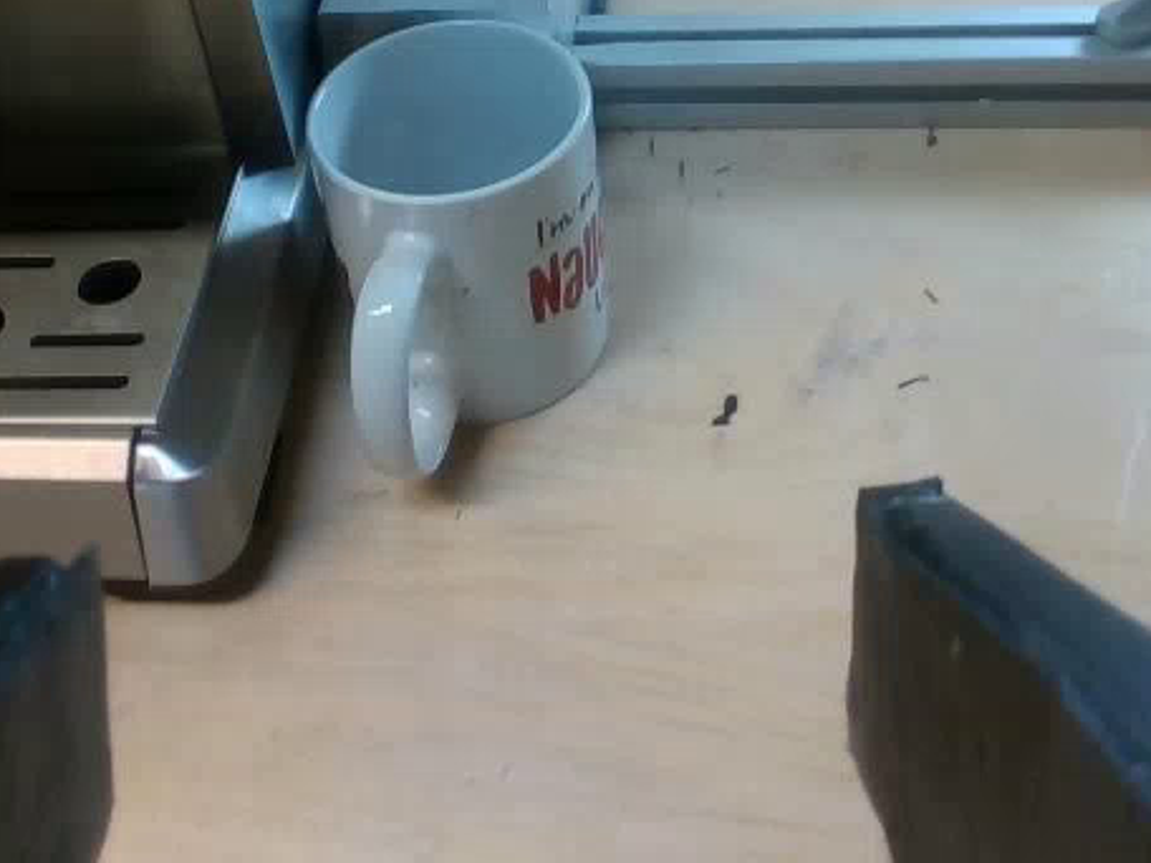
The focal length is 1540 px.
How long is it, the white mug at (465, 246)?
Maybe 12.1 cm.

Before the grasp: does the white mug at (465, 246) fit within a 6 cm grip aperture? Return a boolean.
false

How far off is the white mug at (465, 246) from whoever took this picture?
Approximately 41.7 cm.

